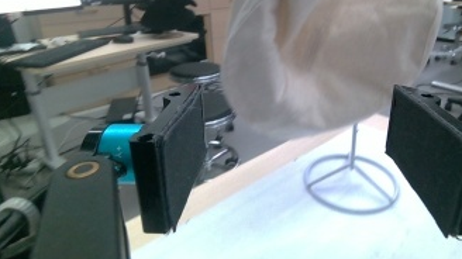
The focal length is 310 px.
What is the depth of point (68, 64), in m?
1.139
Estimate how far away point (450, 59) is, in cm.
350.4
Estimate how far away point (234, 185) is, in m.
0.462
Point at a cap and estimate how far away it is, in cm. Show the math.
Position in the image: (335, 21)
Opposite edges: (228, 30), (438, 30)
Apparent size = 438 − 228 = 210 px
Real size ≈ 17.8 cm
Distance from the camera = focal length × real size / apparent size = 310 × 17.8 / 210 = 26.3 cm
